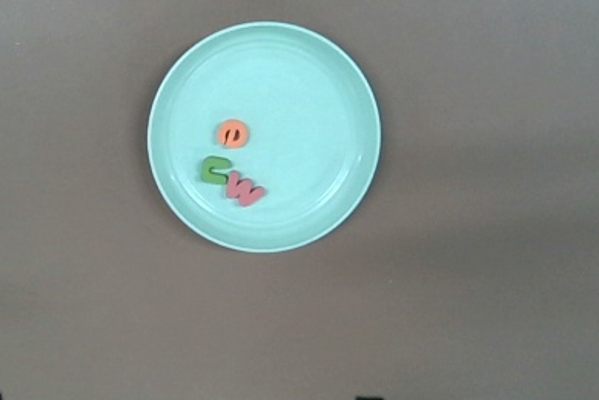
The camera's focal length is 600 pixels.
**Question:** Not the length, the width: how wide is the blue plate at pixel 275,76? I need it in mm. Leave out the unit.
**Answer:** 198

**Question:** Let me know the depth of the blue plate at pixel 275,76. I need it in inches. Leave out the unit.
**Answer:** 20.2

